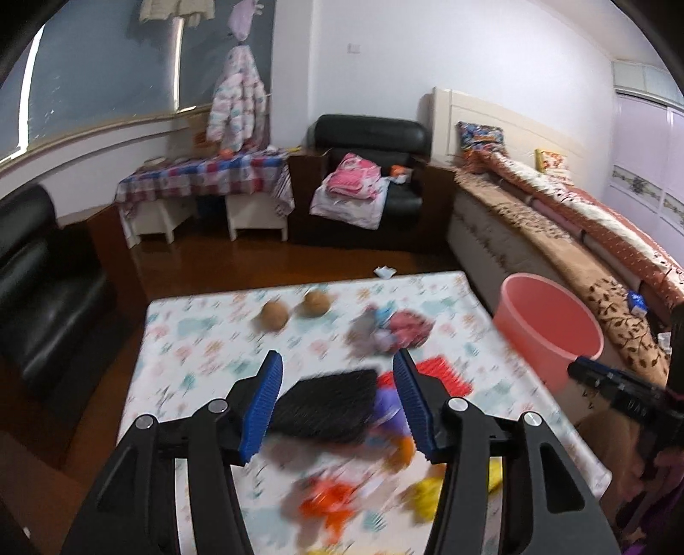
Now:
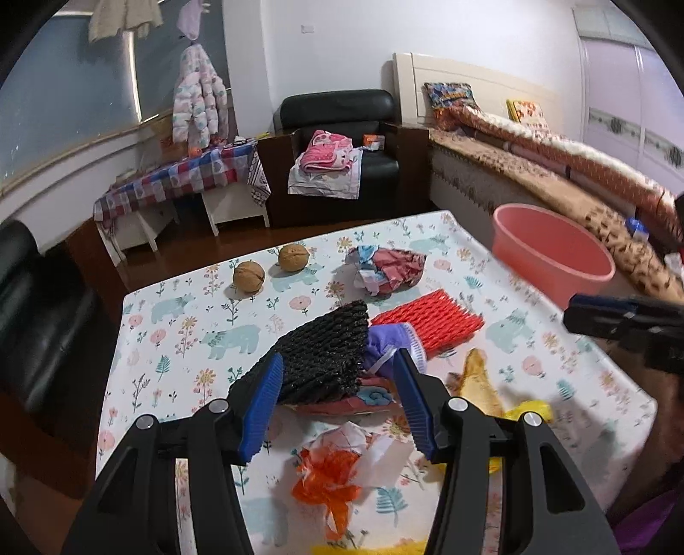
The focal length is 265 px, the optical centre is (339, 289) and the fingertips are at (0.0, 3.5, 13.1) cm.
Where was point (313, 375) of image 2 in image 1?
[325, 417]
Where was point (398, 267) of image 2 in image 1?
[408, 331]
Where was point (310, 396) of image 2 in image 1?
[321, 434]
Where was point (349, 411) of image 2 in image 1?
[353, 452]
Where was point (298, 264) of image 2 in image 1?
[321, 311]
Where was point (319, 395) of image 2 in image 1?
[329, 434]
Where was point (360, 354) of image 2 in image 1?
[367, 408]
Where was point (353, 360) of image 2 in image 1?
[361, 412]
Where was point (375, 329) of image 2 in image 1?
[381, 388]
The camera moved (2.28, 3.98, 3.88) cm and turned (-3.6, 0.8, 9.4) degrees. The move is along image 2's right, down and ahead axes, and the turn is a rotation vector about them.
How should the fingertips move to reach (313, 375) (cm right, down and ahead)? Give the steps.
Same point in image 1: (325, 417)
Lens distortion: too large to triangulate
Depth ≈ 14.5 cm
Right of the camera ≈ -1.5 cm
Down from the camera ≈ 4.9 cm
Offset = (right, down, depth) − fingertips = (-1.5, 4.9, 14.5) − (0.0, 3.5, 13.1) = (-1.5, 1.4, 1.4) cm
Would the fingertips close on that exact spot? maybe
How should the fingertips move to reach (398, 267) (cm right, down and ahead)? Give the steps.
Same point in image 1: (408, 331)
Lens distortion: small
Corrected for the turn = (408, 331) rotated by (3.6, -0.8, -9.4) degrees = (408, 303)
Disparity in y = 303 − 267 = 36 px
Pixels from centre = 303 − 289 = 14 px
Depth = (focal length × move down − pixels from centre × move ahead) / disparity = (265 × 3.98 − 14 × 3.88) / 36 = (1054.7 − 54.32) / 36 = 1000.38 / 36 = 27.8 cm
Right of the camera = (x − centre x) × depth / focal length = (398 − 339) × 27.8 / 265 = 6.2 cm
Down from the camera = (y − centre y) × depth / focal length = (267 − 289) × 27.8 / 265 = -2.3 cm
Offset = (right, down, depth) − fingertips = (6.2, -2.3, 27.8) − (0.0, 3.5, 13.1) = (6.2, -5.8, 14.7) cm
Would the fingertips close on that exact spot? no
